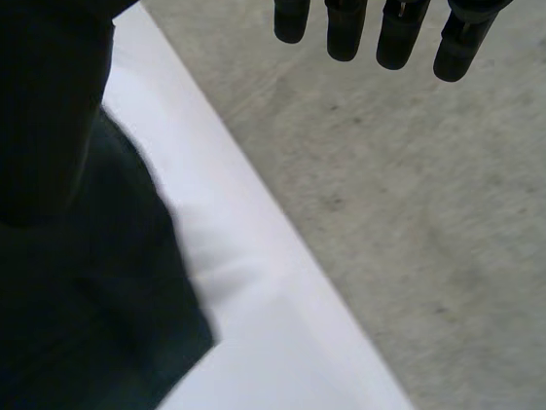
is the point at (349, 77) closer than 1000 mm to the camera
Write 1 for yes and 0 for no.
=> 1
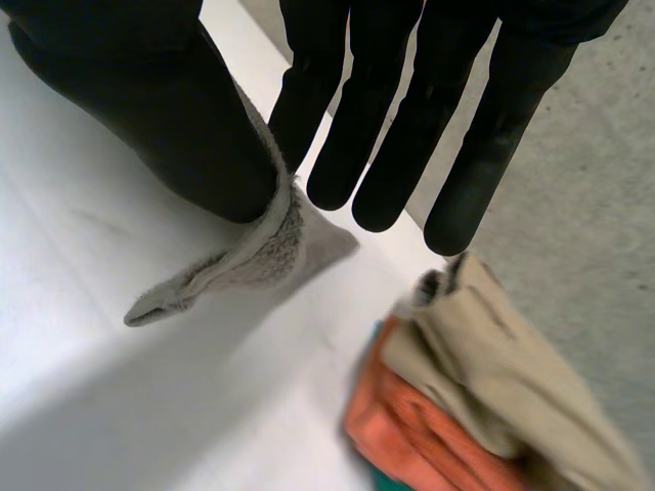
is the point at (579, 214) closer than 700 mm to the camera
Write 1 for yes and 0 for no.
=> 1
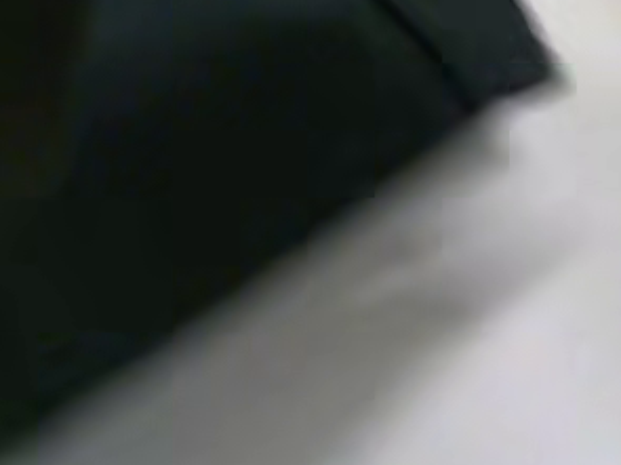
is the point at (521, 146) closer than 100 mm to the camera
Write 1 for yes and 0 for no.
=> 0
